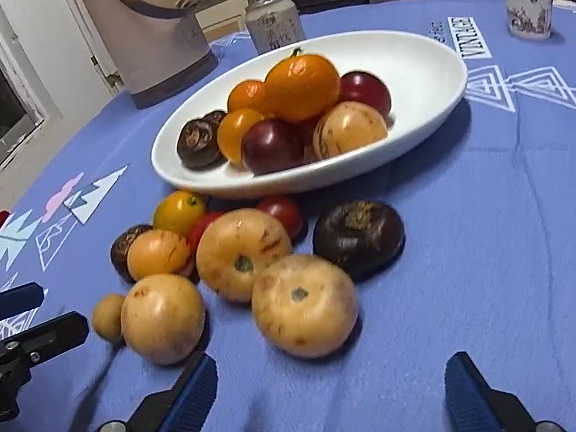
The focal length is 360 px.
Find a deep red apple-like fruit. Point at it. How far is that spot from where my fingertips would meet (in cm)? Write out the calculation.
Where the fingertips would meet: at (333, 365), depth ≈ 12.9 cm
Deep red apple-like fruit: at (271, 146), depth ≈ 20.2 cm
Forward = object depth - fingertip depth = 20.2 - 12.9 = 7.3 cm
Right of the fingertips ≈ -3.5 cm
Down from the fingertips ≈ -10.5 cm
Total distance = √(forward² + right² + down²) = √(7.3² + (-3.5)² + (-10.5)²) = 13.3 cm
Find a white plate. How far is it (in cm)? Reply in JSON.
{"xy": [425, 79], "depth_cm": 26.2}
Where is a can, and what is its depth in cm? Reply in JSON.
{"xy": [274, 26], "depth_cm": 35.6}
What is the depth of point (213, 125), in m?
0.25
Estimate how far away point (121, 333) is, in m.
0.18
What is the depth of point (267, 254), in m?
0.16
